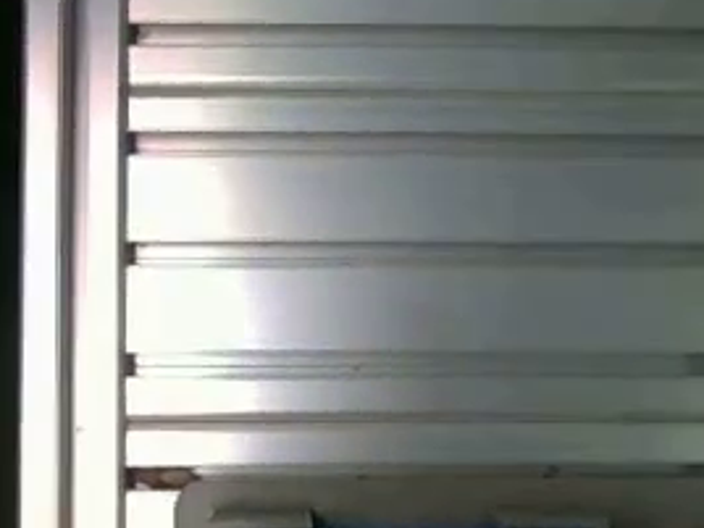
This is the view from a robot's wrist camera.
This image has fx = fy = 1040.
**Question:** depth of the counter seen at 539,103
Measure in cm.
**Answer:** It's roughly 38.5 cm from the lens.

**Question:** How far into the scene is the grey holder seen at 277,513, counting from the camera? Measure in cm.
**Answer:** Looks like 34.2 cm.

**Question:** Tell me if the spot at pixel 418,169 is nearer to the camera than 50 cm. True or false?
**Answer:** True.

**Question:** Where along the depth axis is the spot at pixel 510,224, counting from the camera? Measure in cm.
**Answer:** 37.9 cm, roughly.

